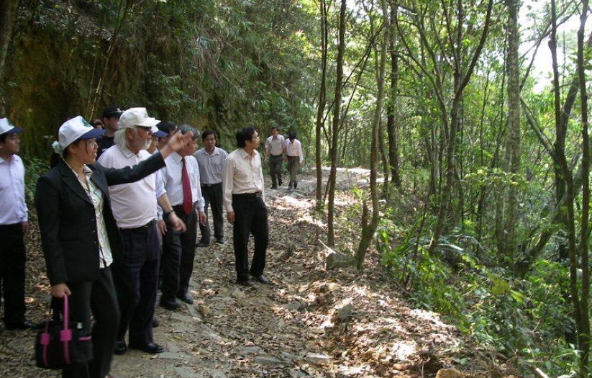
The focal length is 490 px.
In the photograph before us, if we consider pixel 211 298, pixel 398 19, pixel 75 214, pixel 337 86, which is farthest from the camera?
pixel 398 19

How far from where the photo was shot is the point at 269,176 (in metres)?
19.8

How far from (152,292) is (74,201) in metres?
1.43

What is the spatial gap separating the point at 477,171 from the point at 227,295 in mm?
4948

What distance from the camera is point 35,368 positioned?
12.7 ft

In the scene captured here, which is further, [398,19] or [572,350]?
[398,19]

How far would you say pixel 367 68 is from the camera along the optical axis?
15271 millimetres

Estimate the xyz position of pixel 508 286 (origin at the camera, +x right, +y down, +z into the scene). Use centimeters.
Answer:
(261, 119, 606)

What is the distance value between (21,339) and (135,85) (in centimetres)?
966

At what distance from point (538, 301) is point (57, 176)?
7.32 metres

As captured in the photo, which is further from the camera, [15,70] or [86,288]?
[15,70]

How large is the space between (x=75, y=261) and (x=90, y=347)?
51 centimetres

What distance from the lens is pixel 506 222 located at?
995cm

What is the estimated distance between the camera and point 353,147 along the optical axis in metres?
37.2

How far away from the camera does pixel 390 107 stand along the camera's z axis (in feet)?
39.8

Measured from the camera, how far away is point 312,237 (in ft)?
31.5

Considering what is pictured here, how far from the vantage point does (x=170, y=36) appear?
1333cm

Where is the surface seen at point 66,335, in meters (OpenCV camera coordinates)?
(-1.30, 0.83, 2.77)

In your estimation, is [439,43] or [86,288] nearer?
[86,288]

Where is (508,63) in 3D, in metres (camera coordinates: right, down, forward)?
(4.68, -2.78, 10.88)

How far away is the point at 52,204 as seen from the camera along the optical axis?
2875 millimetres

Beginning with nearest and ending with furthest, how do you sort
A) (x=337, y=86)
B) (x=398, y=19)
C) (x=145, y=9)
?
(x=337, y=86) < (x=398, y=19) < (x=145, y=9)

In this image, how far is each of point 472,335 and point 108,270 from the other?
3652 mm
